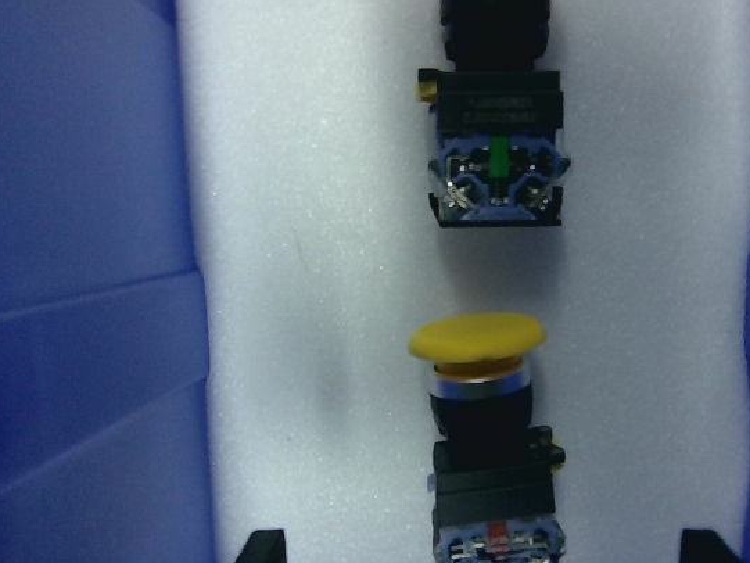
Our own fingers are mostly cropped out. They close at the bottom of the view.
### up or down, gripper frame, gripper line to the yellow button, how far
According to the wrist camera, the yellow button sits relative to the claw's center line at 2 in up.

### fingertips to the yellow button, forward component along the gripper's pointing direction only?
Ignoring sideways offset, the yellow button is ahead of the fingertips along the approach axis by 1 in.

